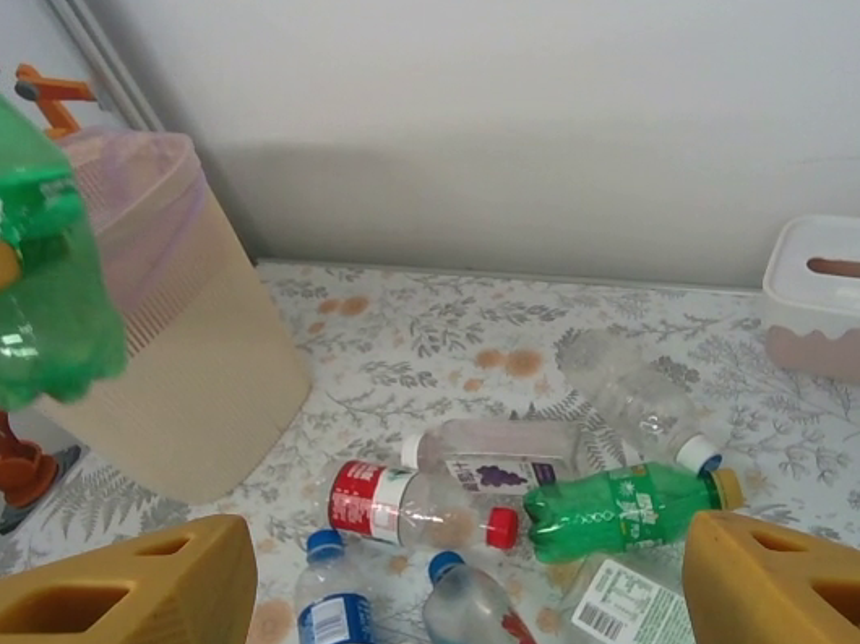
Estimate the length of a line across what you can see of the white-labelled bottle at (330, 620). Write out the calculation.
True span ≈ 5.2 cm
Opposite edges: (298, 627), (368, 613)
Apparent span = √((368 - 298)² + (627 - 613)²) = 71 px
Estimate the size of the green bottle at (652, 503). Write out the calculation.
True span ≈ 15.5 cm
Opposite edges: (532, 526), (740, 488)
Apparent span = √((740 - 532)² + (526 - 488)²) = 211 px
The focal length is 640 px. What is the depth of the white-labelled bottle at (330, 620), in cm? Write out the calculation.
Depth = focal length · true span / apparent span = 640 · 5.2 / 71 = 46.9 cm
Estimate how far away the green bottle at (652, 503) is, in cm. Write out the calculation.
Depth = focal length · true span / apparent span = 640 · 15.5 / 211 = 47.0 cm
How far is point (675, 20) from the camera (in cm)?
54.7
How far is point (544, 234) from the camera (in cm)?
78.0
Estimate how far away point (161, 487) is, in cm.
63.7
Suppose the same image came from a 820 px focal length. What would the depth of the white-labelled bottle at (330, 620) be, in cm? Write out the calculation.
Depth = focal length · true span / apparent span = 820 · 5.2 / 71 = 60.1 cm
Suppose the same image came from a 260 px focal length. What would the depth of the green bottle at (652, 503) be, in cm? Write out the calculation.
Depth = focal length · true span / apparent span = 260 · 15.5 / 211 = 19.1 cm
